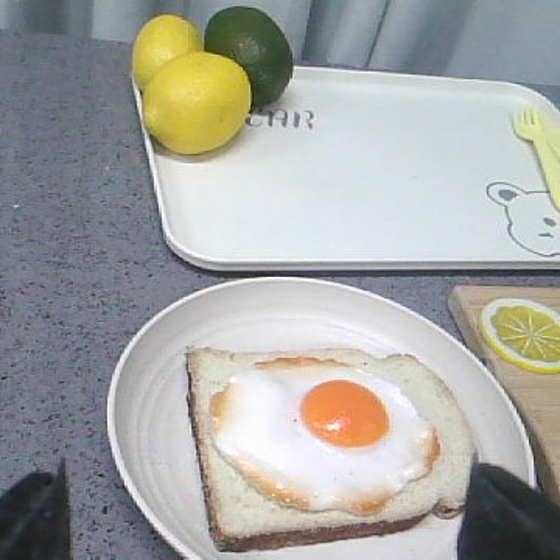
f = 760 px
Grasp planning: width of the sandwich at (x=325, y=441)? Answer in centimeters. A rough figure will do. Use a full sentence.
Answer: Measured across, the sandwich at (x=325, y=441) comes to 13 cm.
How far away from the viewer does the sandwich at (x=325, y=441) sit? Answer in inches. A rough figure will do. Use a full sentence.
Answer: The sandwich at (x=325, y=441) has a depth from the camera of 13 in.
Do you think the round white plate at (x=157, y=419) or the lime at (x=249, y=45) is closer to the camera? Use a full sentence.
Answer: Between the round white plate at (x=157, y=419) and the lime at (x=249, y=45), the one that comes first in depth is the round white plate.
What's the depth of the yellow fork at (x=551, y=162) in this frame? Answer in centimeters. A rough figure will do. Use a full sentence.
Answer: Relative to the camera, the yellow fork at (x=551, y=162) sits at a depth of 62 cm.
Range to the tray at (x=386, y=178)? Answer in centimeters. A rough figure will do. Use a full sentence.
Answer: Seen from the camera, the tray at (x=386, y=178) lies at a depth of 57 cm.
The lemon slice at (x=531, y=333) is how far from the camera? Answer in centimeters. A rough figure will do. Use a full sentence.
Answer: Along the camera's viewing axis, the lemon slice at (x=531, y=333) is 44 cm out.
